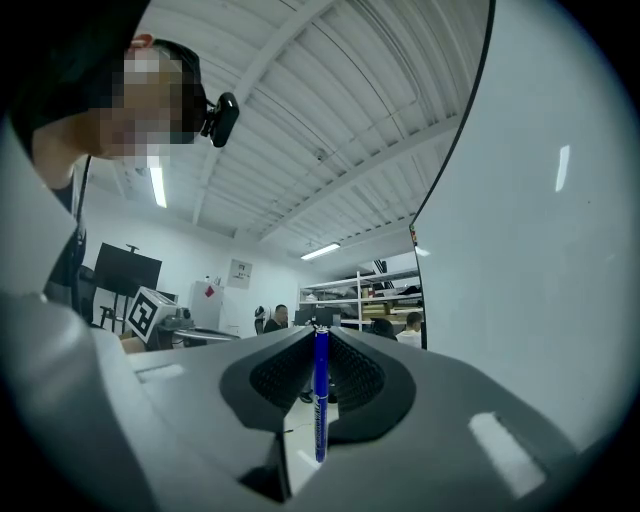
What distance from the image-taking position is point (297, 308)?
12.390ft

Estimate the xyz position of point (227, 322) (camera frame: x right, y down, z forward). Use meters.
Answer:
(-1.811, 1.307, 2.451)

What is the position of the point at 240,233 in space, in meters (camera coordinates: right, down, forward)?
(-1.845, -0.459, 3.129)

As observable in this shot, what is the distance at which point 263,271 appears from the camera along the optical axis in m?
3.318

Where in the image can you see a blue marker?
(321, 389)

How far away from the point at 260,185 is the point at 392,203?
2.074 meters

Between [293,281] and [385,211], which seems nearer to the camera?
[385,211]

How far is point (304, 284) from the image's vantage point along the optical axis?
418.1 centimetres

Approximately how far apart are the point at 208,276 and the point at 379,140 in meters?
3.212

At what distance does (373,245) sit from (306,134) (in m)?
2.770

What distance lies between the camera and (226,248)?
2.938 metres

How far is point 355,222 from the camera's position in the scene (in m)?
2.854

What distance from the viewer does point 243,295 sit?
9.316ft

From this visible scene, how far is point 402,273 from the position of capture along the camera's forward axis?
7.865 ft

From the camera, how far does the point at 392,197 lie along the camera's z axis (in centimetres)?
214.5

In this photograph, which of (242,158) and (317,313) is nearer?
(242,158)

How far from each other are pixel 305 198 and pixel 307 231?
3.317 feet

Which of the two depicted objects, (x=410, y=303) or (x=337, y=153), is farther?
(x=410, y=303)
